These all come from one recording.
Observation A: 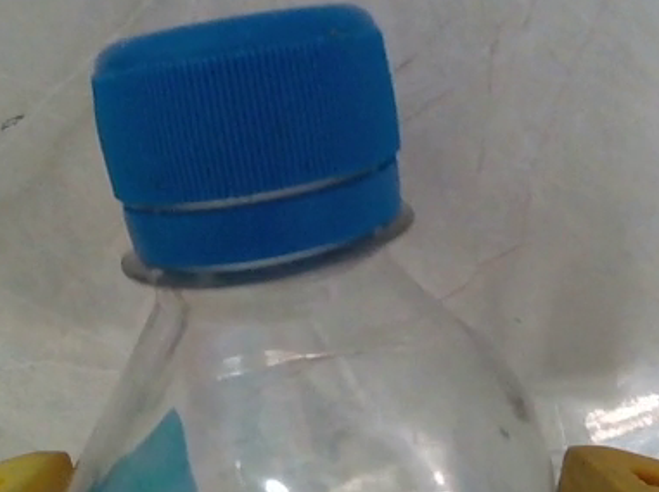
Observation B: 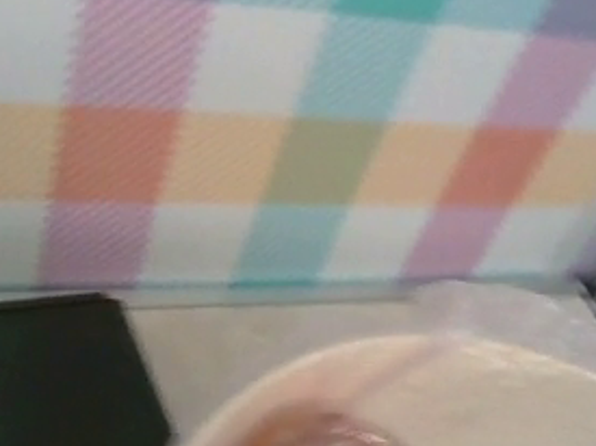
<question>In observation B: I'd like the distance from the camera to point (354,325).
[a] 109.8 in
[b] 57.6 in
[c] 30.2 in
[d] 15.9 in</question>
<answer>[c]</answer>
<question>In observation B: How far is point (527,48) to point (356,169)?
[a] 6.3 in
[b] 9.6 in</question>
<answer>[a]</answer>
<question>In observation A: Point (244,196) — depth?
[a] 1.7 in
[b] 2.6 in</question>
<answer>[b]</answer>
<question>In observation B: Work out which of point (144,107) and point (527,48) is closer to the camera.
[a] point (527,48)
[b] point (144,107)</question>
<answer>[b]</answer>
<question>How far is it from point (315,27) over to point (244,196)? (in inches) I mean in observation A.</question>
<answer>0.7 in</answer>
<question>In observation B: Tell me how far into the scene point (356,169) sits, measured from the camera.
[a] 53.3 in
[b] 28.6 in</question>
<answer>[b]</answer>
